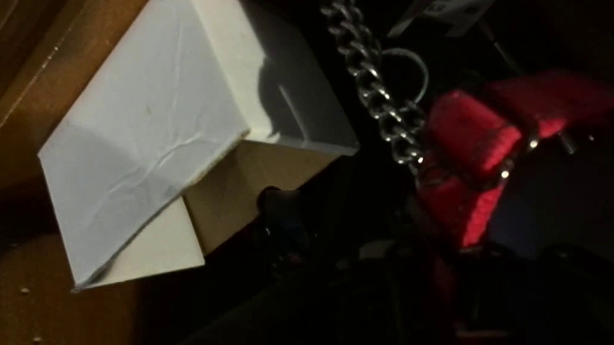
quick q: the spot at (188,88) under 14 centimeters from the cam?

no

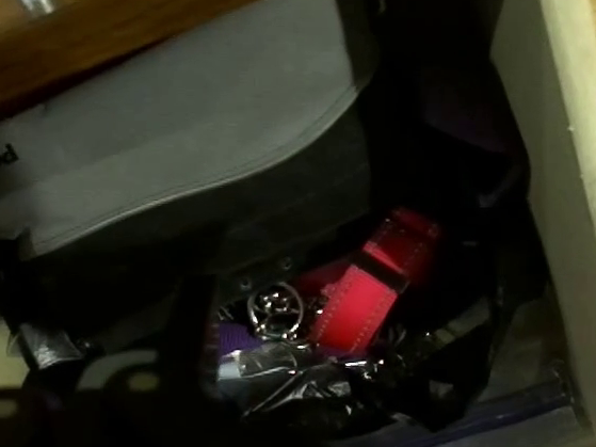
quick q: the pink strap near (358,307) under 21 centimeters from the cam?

no

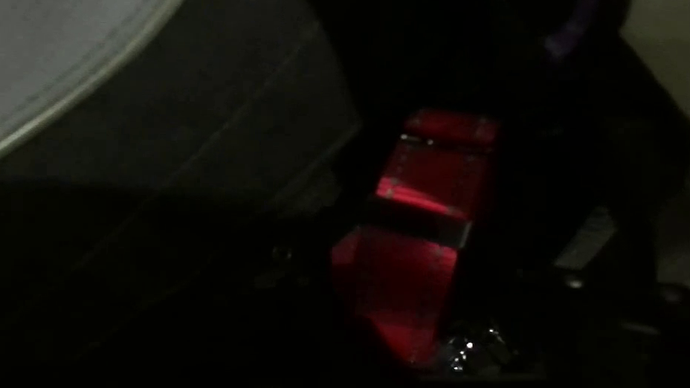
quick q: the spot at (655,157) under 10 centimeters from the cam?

no

